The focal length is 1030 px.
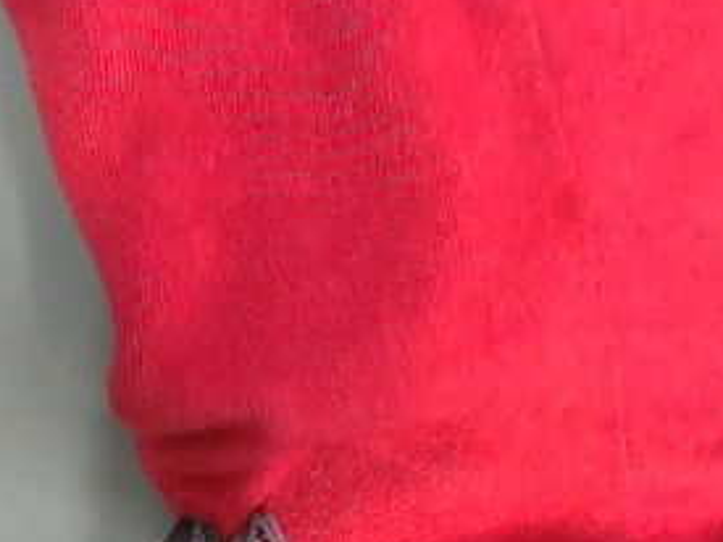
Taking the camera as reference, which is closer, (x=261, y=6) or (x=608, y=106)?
(x=261, y=6)

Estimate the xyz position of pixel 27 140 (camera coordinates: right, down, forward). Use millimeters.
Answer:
(-40, -16, 123)

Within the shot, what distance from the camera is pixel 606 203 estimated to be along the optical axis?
0.526 feet

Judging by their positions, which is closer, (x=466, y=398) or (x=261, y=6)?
(x=261, y=6)

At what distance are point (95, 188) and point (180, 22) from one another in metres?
0.02

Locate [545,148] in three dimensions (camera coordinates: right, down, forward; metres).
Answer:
(0.025, -0.017, 0.154)

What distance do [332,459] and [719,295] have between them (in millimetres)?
70

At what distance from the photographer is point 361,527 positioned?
0.494 feet

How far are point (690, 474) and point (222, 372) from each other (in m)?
0.09

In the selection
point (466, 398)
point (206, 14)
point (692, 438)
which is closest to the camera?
point (206, 14)

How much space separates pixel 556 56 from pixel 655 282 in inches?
1.56

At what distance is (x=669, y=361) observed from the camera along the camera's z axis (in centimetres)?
17.1

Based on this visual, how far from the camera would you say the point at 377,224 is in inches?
5.60

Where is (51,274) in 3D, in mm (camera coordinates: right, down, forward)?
(-39, 0, 128)

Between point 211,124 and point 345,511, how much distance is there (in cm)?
5.9

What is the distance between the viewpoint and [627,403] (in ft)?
0.55

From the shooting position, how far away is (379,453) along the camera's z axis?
14.9 cm

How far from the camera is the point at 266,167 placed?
5.33 inches

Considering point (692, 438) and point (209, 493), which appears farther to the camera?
point (692, 438)

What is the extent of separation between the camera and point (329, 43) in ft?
0.44

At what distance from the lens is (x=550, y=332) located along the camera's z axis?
0.522ft

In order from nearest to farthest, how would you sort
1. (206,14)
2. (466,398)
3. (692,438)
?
(206,14) < (466,398) < (692,438)

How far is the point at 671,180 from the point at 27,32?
9.7 cm
